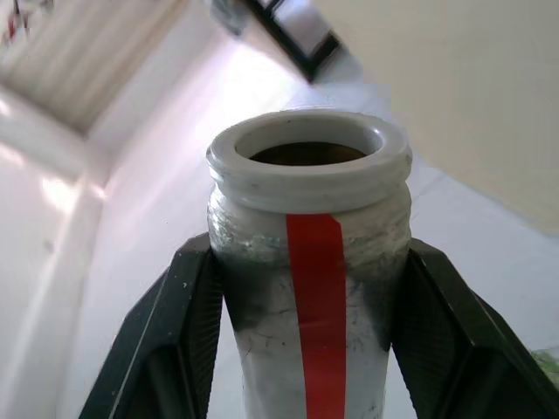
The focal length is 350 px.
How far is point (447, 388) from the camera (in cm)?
6.4
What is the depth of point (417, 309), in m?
0.073
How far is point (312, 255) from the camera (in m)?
0.064
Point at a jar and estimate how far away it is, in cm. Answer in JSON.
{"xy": [309, 205], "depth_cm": 6.2}
